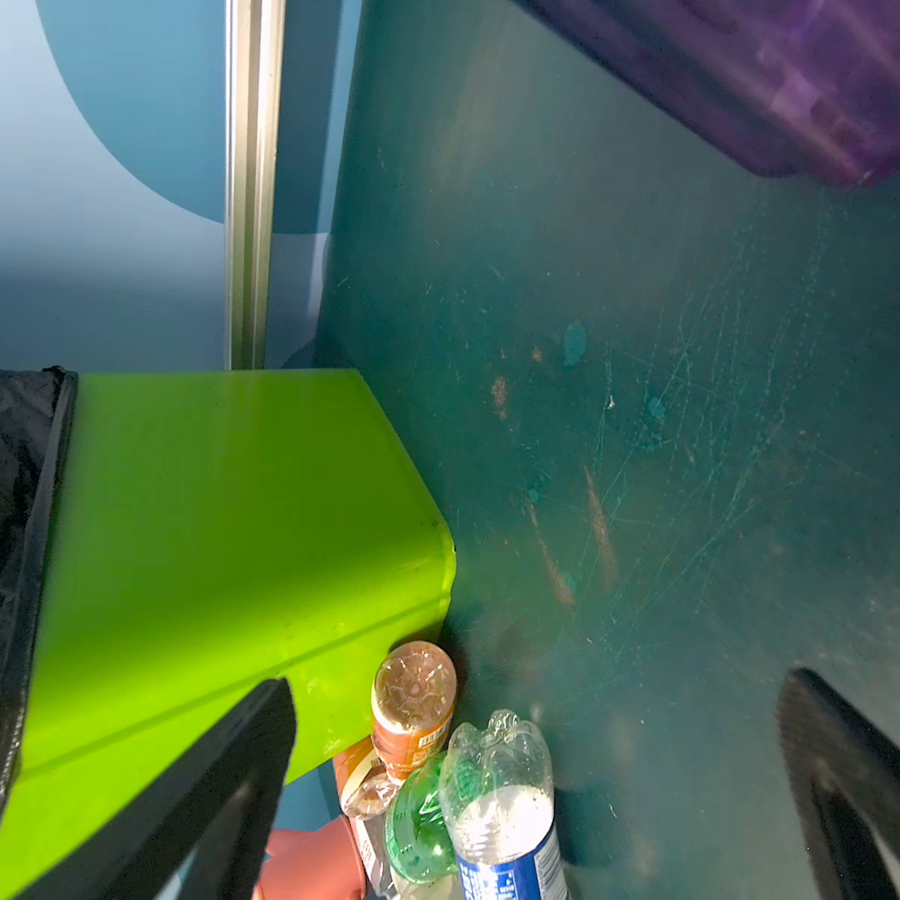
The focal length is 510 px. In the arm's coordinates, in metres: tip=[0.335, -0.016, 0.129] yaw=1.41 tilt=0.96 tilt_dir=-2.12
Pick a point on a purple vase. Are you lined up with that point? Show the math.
Purple vase: pixel (847, 77)
Going straight down, the gripper lands at: (804, 541)
Offset right in the image ≈ 0.029 m
Offset up in the image ≈ 0.104 m
Image right, in the arm's axes = (cos(yaw), sin(yaw)) = (cos(1.41), sin(1.41)) = (0.160, 0.987)
Image up, in the arm's axes = (-sin(yaw), cos(yaw)) = (-0.987, 0.160)
Move = offset right · image right + offset up · image up = 0.029 · (0.160, 0.987) + 0.104 · (-0.987, 0.160) = (-0.098, 0.045) m
Goal = tip + move = (0.335, -0.016) + (-0.098, 0.045) = (0.237, 0.029) m
Length of the move = √((-0.098)² + 0.045²) = 0.108 m
Lined up (within 0.02 m)? 0.108 ≥ 0.02, so no
